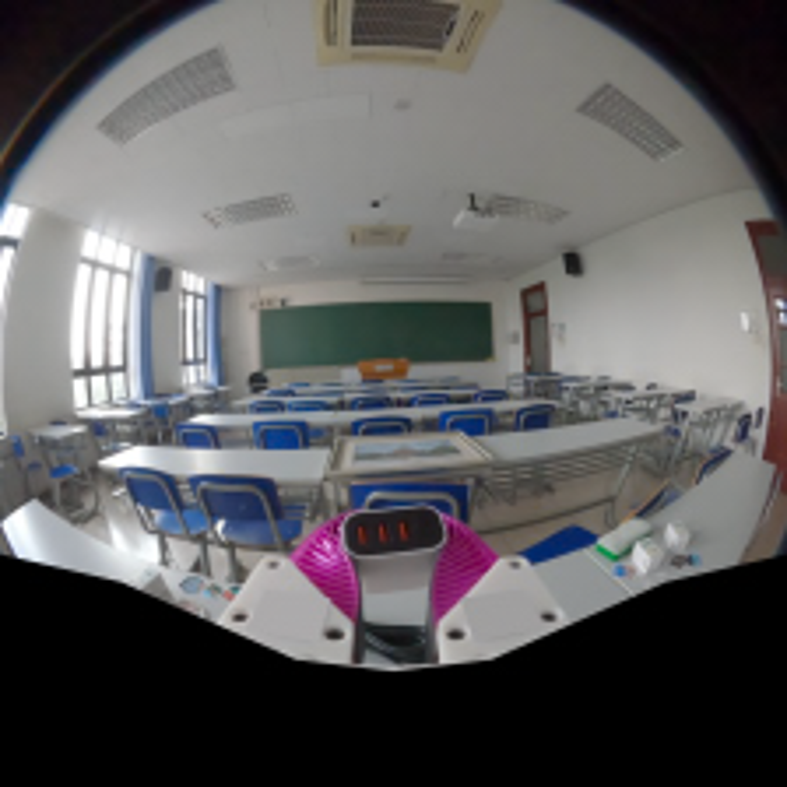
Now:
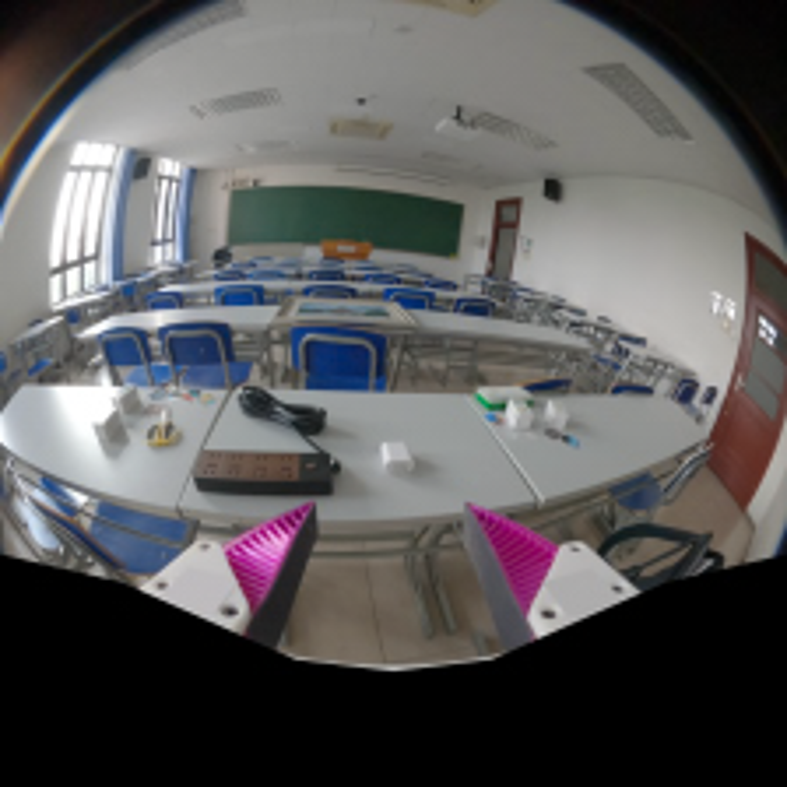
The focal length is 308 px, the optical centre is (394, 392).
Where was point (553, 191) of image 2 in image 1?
[574, 265]
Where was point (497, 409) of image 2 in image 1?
[622, 557]
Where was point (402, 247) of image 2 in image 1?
[438, 358]
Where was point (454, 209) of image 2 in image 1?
[482, 308]
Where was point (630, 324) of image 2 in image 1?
[676, 381]
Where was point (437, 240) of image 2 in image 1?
[471, 345]
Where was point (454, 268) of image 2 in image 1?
[494, 371]
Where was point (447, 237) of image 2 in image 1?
[481, 339]
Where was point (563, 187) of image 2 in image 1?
[583, 258]
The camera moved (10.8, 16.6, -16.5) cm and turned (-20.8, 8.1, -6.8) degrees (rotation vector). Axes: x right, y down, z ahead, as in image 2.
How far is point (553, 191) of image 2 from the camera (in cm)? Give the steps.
Same point in image 1: (574, 265)
Lens distortion: too large to triangulate
Estimated depth ≈ 387.3 cm
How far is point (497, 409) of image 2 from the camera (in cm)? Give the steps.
Same point in image 1: (622, 557)
Lens distortion: too large to triangulate
Estimated depth ≈ 75.5 cm
